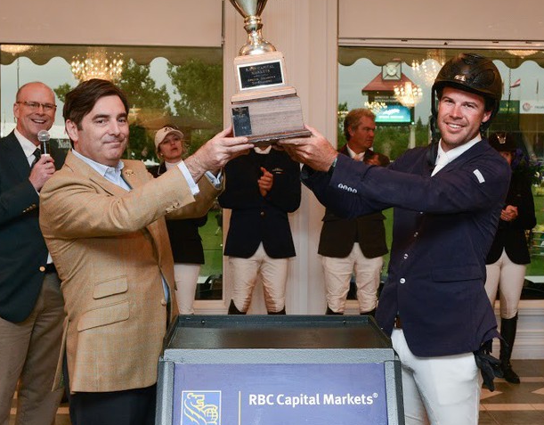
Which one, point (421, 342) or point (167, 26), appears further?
point (167, 26)

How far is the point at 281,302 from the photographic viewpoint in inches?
234

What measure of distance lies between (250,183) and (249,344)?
3.84 metres

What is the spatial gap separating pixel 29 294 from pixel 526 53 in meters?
4.84

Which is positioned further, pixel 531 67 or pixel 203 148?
pixel 531 67

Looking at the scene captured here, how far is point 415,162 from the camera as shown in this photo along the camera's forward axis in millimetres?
2918

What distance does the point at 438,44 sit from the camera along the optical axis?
21.9 ft

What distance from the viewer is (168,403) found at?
1.89m

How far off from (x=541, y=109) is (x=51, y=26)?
4.12 meters

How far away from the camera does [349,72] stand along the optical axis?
6692 mm

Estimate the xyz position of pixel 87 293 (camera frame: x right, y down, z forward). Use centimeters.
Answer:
(-55, 24, 242)

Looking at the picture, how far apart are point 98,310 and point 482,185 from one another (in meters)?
1.25

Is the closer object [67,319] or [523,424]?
[67,319]

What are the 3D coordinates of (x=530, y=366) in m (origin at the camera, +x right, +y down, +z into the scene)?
(2.06, 1.23, 6.43)

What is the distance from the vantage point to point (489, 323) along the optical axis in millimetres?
2622

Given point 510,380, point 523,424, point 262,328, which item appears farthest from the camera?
point 510,380

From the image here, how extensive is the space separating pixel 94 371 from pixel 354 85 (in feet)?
15.7

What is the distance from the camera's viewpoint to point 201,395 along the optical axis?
6.23 ft

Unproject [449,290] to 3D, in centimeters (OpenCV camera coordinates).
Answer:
(57, 25, 261)

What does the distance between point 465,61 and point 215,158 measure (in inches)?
36.5

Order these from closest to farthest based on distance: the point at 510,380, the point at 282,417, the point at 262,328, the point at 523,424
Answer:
the point at 282,417
the point at 262,328
the point at 523,424
the point at 510,380

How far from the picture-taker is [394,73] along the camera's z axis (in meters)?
6.75

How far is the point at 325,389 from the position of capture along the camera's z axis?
1.92 meters
